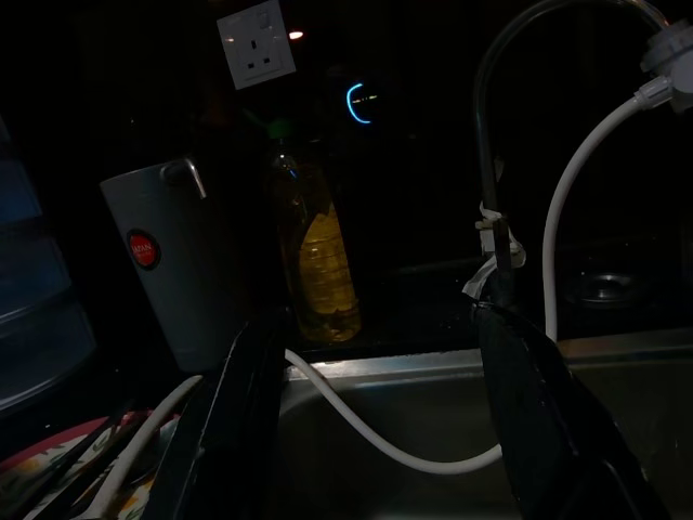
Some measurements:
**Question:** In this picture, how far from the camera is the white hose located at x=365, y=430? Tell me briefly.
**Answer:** 439 mm from the camera.

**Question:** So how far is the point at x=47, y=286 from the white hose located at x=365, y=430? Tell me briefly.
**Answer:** Roughly 455 mm.

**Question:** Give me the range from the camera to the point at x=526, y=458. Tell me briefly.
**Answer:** Close to 77 mm.

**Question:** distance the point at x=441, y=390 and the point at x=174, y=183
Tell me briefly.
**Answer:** roughly 352 mm

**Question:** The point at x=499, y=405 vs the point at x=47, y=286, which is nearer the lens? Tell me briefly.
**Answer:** The point at x=499, y=405, it seems.

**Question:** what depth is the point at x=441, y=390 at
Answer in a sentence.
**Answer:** The depth is 455 mm.

